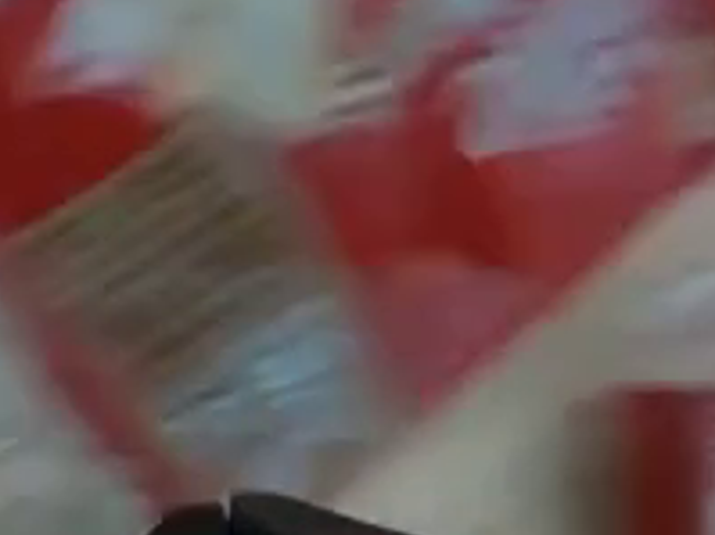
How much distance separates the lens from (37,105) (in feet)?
0.455

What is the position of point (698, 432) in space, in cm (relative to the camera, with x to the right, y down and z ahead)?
(4.6, 2.3, 17.3)

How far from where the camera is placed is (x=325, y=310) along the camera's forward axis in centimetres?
15.4

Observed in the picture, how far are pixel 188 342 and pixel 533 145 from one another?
56 mm

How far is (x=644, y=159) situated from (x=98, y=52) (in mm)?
79

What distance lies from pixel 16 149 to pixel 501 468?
8.0cm

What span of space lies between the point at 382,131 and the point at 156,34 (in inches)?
1.31

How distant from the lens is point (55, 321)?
0.453 feet

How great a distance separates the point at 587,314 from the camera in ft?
0.578

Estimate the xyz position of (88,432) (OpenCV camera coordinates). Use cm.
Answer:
(-3.3, 2.0, 14.1)

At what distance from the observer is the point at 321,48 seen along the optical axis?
0.516ft

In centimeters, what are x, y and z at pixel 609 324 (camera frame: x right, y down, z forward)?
(3.5, 0.9, 17.7)

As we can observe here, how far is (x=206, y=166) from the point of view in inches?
5.85

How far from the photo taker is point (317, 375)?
0.153 m

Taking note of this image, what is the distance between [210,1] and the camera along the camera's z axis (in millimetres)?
151

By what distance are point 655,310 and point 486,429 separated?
0.032 metres

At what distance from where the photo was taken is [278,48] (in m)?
0.155

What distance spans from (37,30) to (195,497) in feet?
0.201
